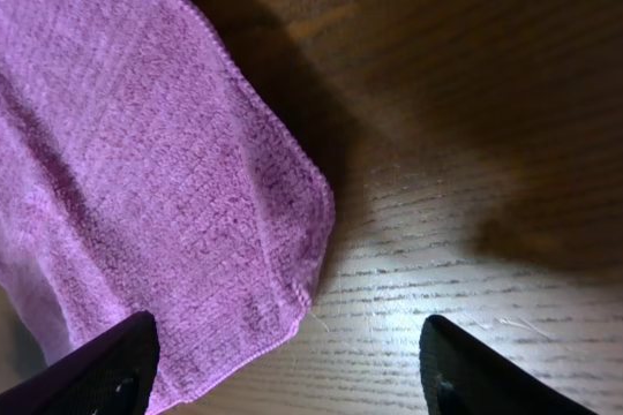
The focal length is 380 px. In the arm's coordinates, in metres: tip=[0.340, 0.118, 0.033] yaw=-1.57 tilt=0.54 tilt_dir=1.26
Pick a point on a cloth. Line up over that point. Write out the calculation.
Cloth: pixel (129, 183)
Spot straight below the gripper: (350, 274)
Offset right in the picture ≈ -0.110 m
Offset up in the picture ≈ 0.021 m
Picture right, in the arm's axes = (cos(yaw), sin(yaw)) = (cos(-1.57), sin(-1.57)) = (0.001, -1.000)
Picture up, in the arm's axes = (-sin(yaw), cos(yaw)) = (1.000, 0.001)
Move = offset right × picture right + offset up × picture up = -0.110 × (0.001, -1.000) + 0.021 × (1.000, 0.001) = (0.021, 0.110) m
New position = tip + move = (0.340, 0.118) + (0.021, 0.110) = (0.361, 0.228) m
Distance to move = √(0.021² + 0.110²) = 0.112 m
Lined up to begin with (within 0.02 m)? 0.112 ≥ 0.02, so no
